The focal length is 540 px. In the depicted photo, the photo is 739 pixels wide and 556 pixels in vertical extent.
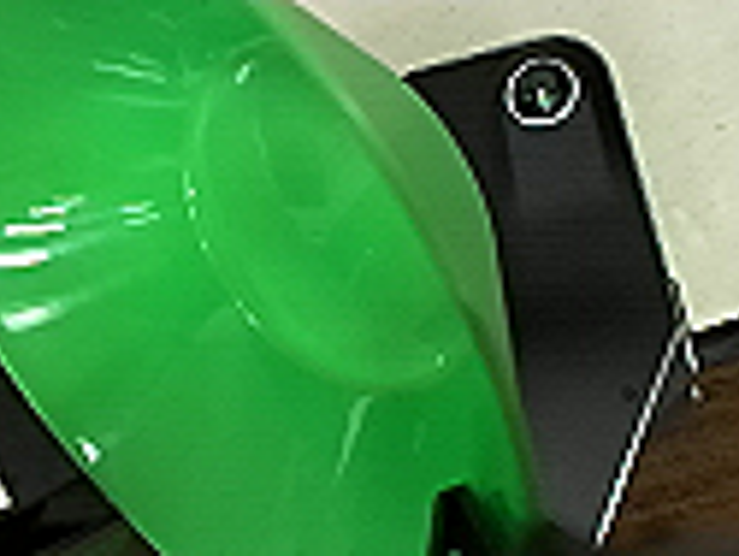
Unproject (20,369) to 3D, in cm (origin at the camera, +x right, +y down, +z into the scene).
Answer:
(-12.4, 3.3, 19.6)

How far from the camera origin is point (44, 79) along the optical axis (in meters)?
0.175

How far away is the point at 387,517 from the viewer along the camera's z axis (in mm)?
169

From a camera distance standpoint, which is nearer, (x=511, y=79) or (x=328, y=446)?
(x=328, y=446)

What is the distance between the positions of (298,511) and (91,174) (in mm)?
138

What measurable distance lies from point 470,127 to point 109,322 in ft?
1.097

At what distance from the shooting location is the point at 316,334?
19.6cm

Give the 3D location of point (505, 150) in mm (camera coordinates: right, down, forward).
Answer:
(111, -104, 432)

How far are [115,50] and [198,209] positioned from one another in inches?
2.28

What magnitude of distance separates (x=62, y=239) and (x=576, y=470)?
1.177 feet

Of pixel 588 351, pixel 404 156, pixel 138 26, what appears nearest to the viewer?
pixel 404 156

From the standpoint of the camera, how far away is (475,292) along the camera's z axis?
10.1 cm

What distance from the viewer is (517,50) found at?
43.7 centimetres

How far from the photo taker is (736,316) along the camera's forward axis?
519 mm

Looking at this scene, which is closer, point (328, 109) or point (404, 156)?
point (404, 156)

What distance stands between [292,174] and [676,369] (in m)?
0.333

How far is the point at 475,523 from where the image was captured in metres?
0.101

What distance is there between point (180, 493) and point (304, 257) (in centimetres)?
9.5

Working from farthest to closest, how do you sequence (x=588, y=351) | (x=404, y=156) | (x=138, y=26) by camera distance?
(x=588, y=351)
(x=138, y=26)
(x=404, y=156)

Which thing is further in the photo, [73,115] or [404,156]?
[73,115]

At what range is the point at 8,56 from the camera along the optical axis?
0.169 m

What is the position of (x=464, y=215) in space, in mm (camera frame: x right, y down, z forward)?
(21, -14, 119)

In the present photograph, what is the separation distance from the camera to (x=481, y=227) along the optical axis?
0.130 m
